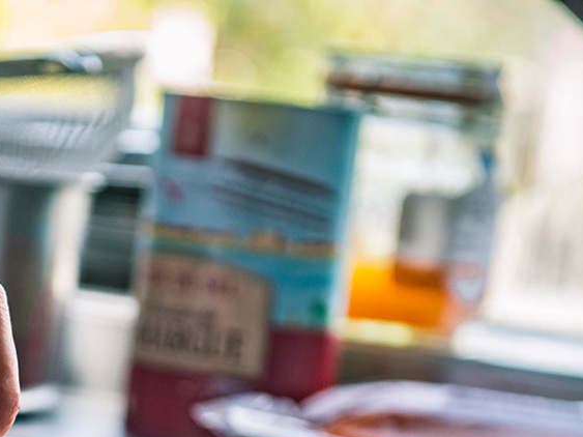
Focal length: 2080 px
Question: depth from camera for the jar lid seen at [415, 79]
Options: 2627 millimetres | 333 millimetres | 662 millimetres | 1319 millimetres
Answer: 1319 millimetres

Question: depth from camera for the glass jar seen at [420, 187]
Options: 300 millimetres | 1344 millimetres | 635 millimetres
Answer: 1344 millimetres

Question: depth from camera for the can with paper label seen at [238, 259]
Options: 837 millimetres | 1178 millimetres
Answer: 1178 millimetres

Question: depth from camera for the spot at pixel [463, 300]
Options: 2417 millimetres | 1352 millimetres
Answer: 1352 millimetres

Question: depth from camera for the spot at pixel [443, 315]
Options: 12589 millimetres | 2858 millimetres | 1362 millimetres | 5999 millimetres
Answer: 1362 millimetres

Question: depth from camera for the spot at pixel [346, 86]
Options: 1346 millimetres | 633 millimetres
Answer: 1346 millimetres

